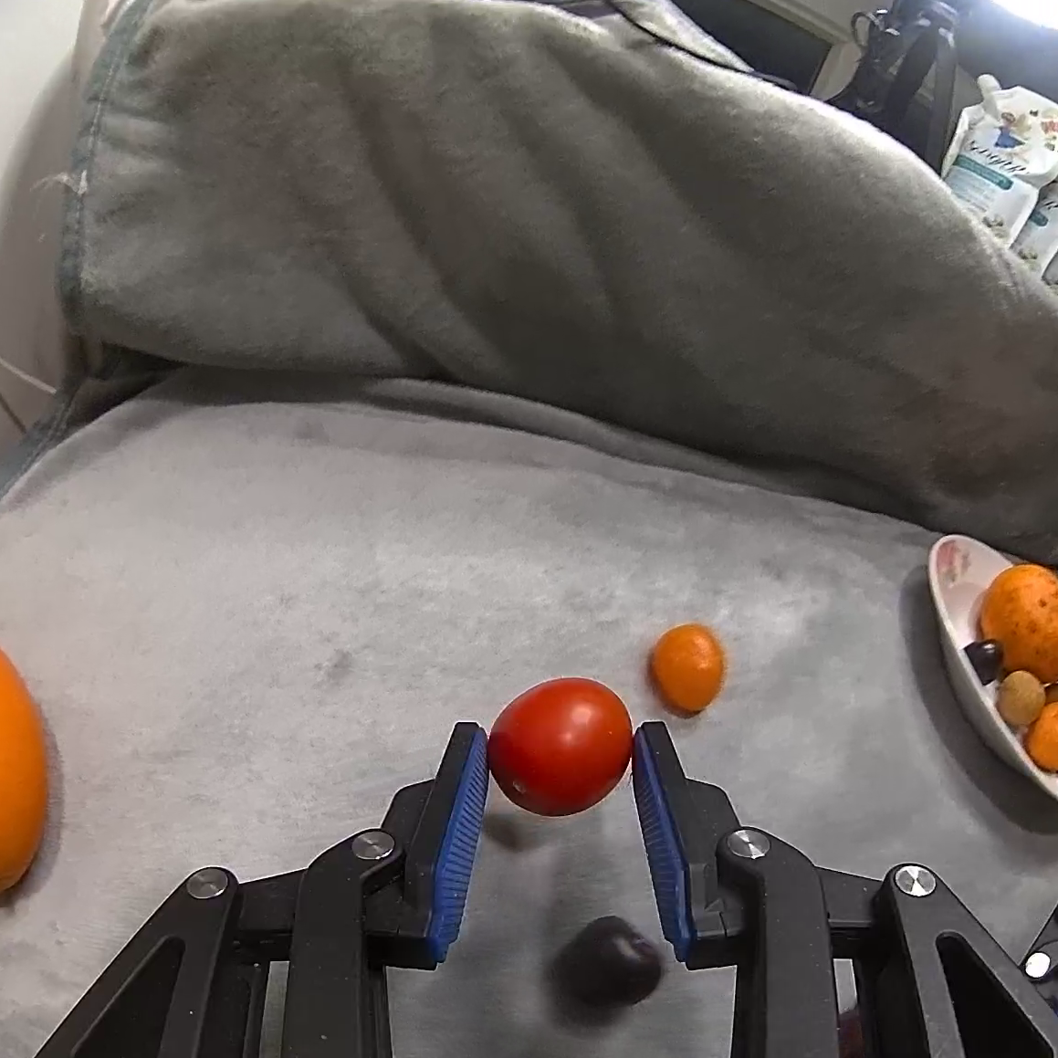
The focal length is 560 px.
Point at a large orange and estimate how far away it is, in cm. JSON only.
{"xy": [1030, 611], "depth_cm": 21.9}
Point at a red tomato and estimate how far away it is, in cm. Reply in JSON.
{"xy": [563, 738], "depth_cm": 11.1}
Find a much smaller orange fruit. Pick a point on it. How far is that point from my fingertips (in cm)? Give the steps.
Where the fingertips would meet: pixel (558, 740), depth ≈ 13.1 cm
Much smaller orange fruit: pixel (686, 665), depth ≈ 17.5 cm
Ahead = object depth - fingertip depth = 17.5 - 13.1 = 4.4 cm
Right of the fingertips ≈ 4.0 cm
Down from the fingertips ≈ -1.2 cm
Distance = √(ahead² + right² + down²) = √(4.4² + 4.0² + (-1.2)²) = 6.1 cm
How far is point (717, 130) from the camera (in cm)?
14.9
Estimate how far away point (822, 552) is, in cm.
26.4
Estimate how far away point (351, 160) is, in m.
0.158
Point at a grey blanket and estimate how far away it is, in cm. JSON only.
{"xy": [249, 591], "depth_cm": 16.2}
